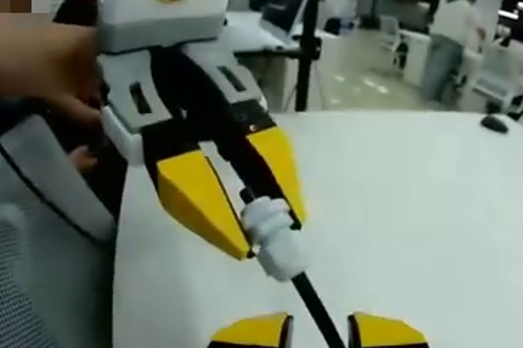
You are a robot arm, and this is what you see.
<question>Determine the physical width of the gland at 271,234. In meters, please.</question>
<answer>0.018m</answer>
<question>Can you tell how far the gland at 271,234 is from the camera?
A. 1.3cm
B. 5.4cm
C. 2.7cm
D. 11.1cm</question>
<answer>D</answer>
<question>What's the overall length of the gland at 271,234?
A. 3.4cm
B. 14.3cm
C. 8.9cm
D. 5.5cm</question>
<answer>A</answer>
